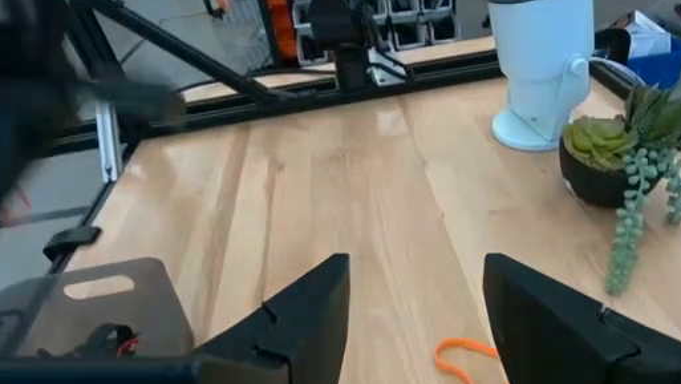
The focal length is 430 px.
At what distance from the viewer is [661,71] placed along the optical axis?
203.9cm

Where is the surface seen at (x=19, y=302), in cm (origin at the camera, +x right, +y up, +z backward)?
(-25.6, -8.8, -36.0)

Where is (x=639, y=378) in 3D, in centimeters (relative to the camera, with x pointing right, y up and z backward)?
(3.7, -2.3, -5.0)

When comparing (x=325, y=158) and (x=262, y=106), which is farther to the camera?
(x=262, y=106)

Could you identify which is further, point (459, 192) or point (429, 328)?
point (459, 192)

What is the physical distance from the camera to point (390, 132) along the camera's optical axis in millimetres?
601

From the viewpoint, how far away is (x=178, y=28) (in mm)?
4149

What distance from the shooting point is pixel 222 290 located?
42.3cm

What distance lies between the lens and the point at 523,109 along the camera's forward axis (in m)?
0.512

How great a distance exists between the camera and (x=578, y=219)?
408mm

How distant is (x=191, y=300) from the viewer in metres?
0.420

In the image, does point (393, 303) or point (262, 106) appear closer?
point (393, 303)

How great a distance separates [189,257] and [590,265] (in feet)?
1.301

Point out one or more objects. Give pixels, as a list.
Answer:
- loose orange band [471,370]

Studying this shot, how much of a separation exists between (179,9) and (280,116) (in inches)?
169.21

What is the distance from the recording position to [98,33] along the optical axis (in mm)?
620

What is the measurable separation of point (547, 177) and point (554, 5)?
7.03 inches

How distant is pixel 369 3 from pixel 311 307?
2.255m
